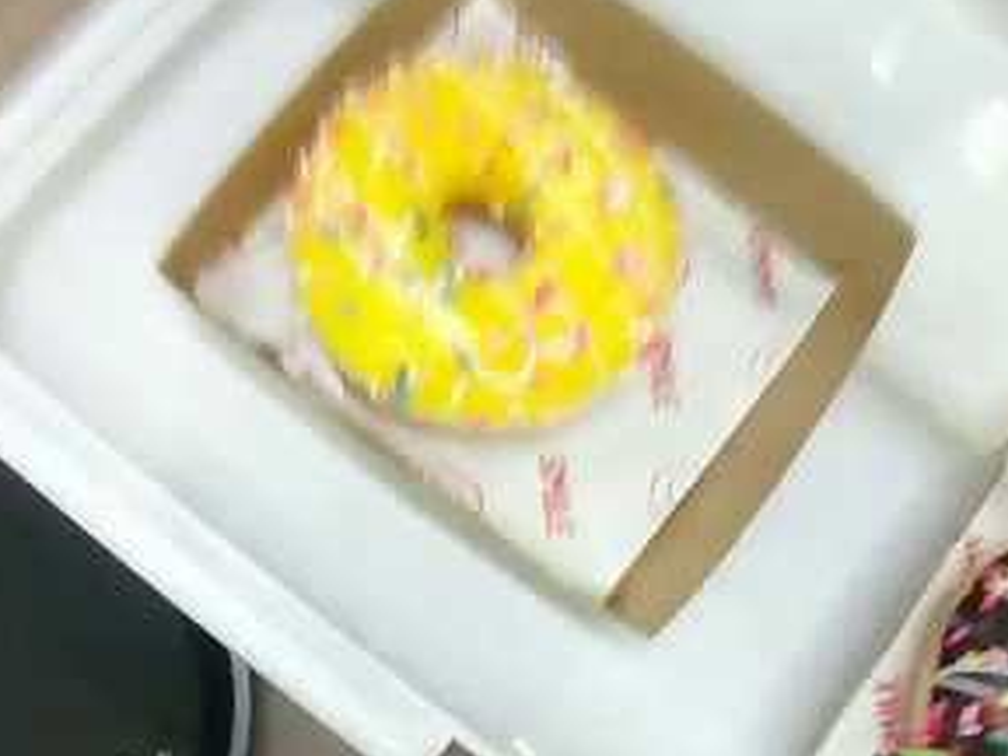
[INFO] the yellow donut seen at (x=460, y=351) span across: 9.0 cm.
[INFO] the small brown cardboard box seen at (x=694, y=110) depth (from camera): 32.1 cm.
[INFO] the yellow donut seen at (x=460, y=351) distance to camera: 28.4 cm.
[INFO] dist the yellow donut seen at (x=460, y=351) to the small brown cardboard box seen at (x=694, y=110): 9.6 cm.
